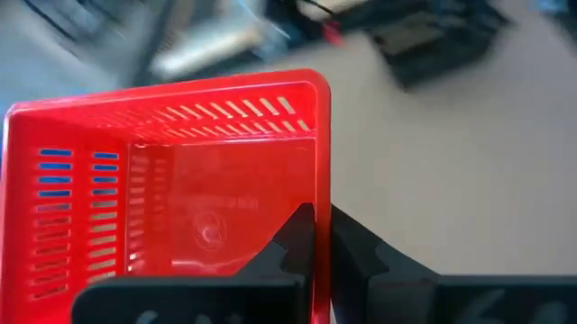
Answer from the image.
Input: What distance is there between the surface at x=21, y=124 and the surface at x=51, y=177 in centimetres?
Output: 3.0
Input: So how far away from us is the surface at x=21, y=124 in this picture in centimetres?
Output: 14.4
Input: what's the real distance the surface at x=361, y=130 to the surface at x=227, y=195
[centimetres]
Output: 29.9
